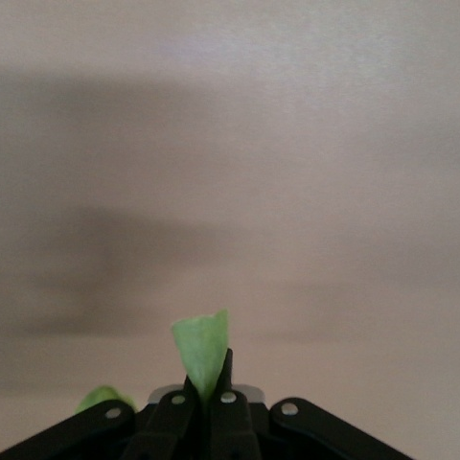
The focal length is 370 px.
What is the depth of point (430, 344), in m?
0.338
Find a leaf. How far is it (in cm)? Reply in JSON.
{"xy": [201, 346], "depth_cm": 13.2}
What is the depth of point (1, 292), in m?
0.288
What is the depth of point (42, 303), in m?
0.294
